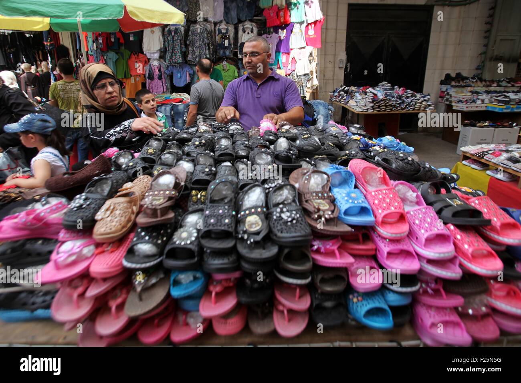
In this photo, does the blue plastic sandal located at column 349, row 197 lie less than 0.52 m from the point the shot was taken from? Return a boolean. False
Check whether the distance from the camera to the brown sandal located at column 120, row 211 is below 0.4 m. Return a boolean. False
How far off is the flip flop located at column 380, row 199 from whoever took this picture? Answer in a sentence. It's roughly 0.817 m from the lens.
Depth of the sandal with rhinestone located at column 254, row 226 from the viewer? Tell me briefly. About 0.715 m.
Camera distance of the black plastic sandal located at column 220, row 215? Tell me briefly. Looks like 0.741 m.
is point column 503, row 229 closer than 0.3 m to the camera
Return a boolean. False
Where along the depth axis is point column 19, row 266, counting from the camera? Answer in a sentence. The camera is 0.748 m from point column 19, row 266.
